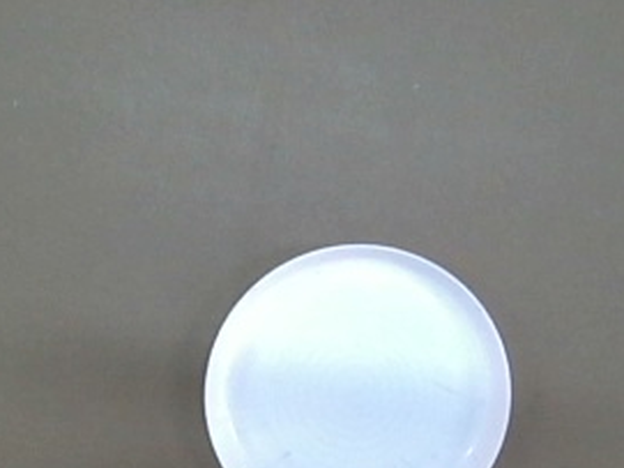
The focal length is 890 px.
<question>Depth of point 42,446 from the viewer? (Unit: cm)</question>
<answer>54.1</answer>
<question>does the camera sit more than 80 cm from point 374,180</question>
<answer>no</answer>
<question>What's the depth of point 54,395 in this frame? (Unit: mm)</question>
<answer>541</answer>
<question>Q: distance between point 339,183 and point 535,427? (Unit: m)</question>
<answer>0.193</answer>
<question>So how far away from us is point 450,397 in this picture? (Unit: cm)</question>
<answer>54.2</answer>
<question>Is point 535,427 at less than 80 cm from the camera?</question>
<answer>yes</answer>
